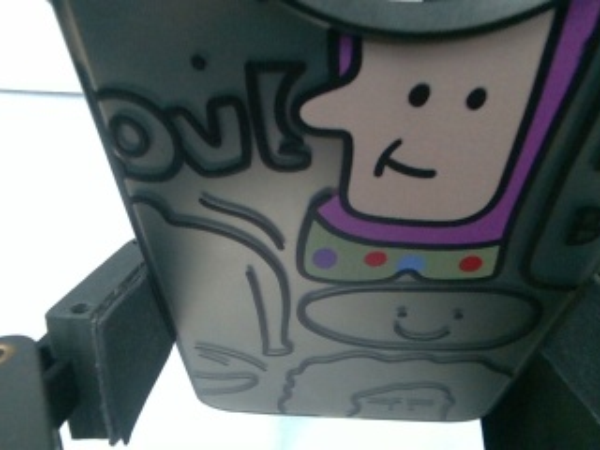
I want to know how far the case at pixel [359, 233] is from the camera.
0.055m
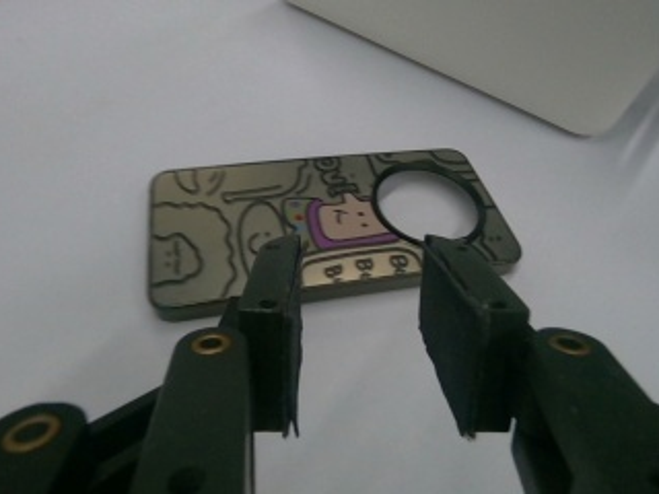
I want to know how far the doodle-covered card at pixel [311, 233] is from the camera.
0.197m
